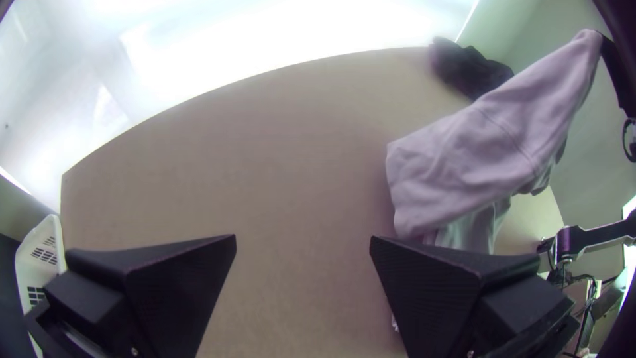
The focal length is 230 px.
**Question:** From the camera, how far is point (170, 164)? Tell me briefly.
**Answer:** The camera is separated from point (170, 164) by 0.337 m.

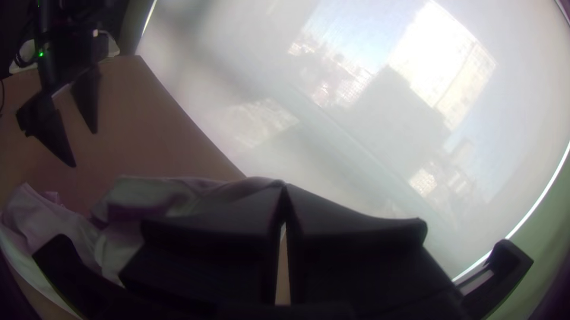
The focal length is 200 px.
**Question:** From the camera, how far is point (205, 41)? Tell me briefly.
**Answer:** The camera is separated from point (205, 41) by 0.625 m.

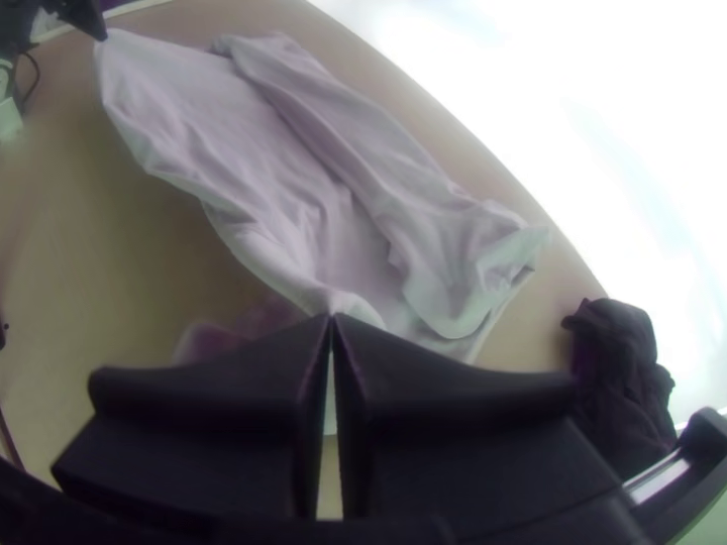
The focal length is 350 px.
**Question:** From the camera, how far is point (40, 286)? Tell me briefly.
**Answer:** The camera is separated from point (40, 286) by 0.239 m.

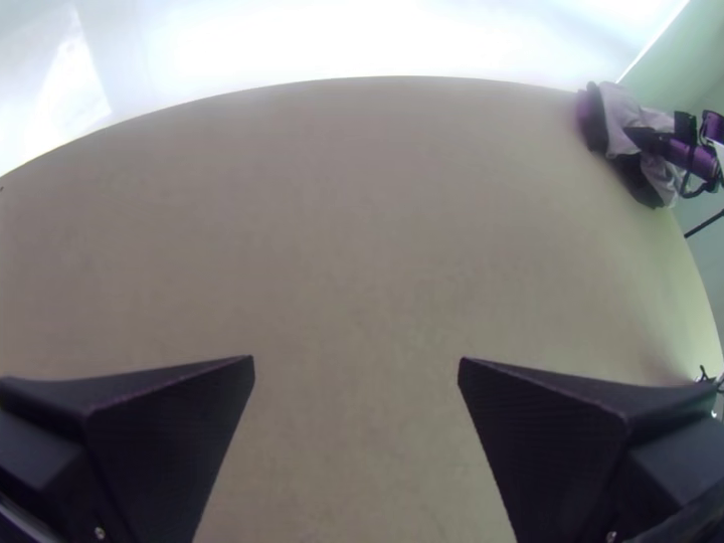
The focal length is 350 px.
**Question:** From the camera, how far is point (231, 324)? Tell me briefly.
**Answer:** The camera is separated from point (231, 324) by 0.280 m.

